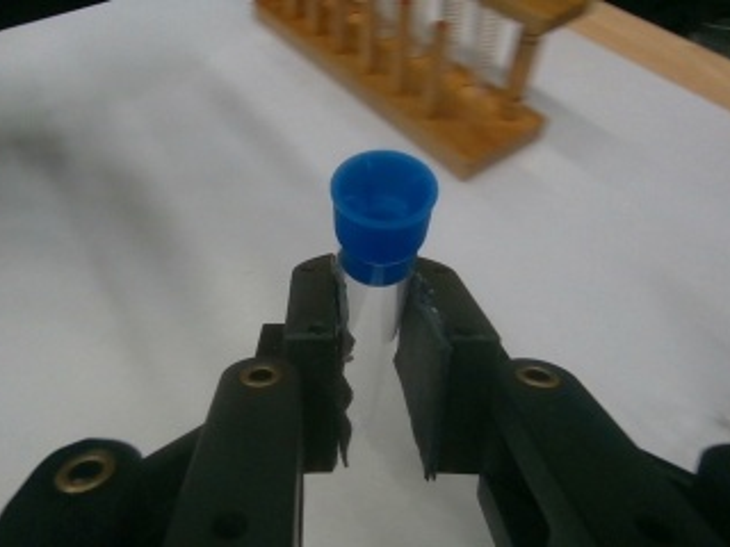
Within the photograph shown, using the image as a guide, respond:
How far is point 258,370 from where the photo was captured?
0.237 ft

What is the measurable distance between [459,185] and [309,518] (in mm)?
193

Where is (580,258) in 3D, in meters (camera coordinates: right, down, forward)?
(0.109, -0.007, 0.262)

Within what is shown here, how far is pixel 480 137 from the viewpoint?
0.292 metres

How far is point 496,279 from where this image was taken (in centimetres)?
25.2

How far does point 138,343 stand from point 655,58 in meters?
0.432

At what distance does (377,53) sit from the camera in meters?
0.338

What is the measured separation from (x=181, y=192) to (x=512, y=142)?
0.194 meters

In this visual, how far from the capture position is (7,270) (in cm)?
24.2

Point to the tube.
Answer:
(382, 217)

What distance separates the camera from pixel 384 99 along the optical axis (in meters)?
0.312

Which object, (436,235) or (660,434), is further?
(436,235)

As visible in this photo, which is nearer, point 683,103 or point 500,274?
point 500,274

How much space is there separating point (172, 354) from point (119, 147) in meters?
0.158

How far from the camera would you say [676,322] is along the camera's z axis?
0.793 feet

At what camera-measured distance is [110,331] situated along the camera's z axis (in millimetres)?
224

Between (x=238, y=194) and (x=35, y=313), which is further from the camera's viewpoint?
(x=238, y=194)

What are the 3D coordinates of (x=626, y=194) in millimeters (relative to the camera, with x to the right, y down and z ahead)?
(145, -44, 290)
